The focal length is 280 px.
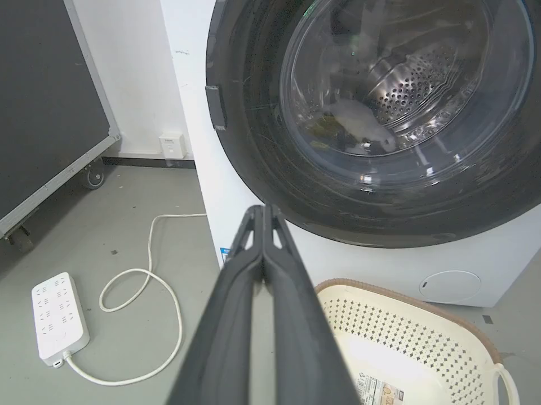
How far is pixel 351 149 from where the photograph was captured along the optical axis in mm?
450

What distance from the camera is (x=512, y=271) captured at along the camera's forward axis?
0.515 m

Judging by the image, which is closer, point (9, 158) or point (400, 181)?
point (400, 181)

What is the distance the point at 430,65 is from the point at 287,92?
0.636ft

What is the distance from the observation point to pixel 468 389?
0.436 m

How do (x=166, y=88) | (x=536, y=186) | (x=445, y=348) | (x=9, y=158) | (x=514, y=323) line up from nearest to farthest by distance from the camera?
(x=536, y=186) < (x=445, y=348) < (x=514, y=323) < (x=9, y=158) < (x=166, y=88)

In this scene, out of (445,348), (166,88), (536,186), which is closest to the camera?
(536,186)

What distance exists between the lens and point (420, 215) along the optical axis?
0.415m

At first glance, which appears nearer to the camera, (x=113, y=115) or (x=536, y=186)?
(x=536, y=186)

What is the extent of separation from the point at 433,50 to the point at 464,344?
0.458m

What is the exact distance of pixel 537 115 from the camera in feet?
1.029

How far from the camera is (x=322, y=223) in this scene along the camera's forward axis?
1.532ft

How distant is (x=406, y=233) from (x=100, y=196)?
111.9cm

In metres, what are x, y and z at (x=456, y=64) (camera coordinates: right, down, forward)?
(0.245, -0.182, 0.354)

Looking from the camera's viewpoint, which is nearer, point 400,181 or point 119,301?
point 400,181

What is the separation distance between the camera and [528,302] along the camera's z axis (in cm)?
62.8

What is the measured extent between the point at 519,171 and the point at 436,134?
0.114 meters

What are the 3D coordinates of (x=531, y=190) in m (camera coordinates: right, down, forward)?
(0.343, -0.016, 0.354)

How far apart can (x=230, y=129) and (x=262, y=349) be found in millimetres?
449

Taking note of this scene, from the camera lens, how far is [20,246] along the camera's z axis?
2.724ft

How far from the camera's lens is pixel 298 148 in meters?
0.439

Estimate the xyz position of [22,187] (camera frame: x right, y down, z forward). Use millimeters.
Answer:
(-719, -43, 766)

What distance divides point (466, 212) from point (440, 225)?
0.038 metres
